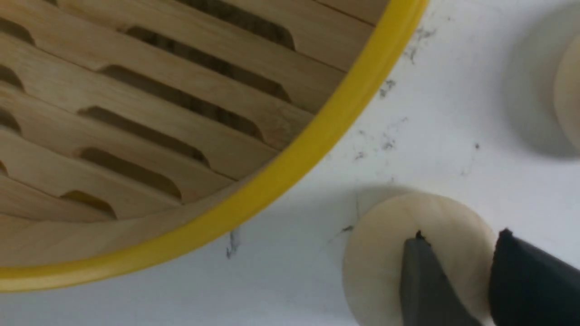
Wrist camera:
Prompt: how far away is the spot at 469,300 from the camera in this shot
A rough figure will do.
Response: 126 mm

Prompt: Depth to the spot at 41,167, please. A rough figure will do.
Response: 130 mm

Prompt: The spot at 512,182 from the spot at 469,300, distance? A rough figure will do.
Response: 45 mm

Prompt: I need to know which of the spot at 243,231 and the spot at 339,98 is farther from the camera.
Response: the spot at 243,231

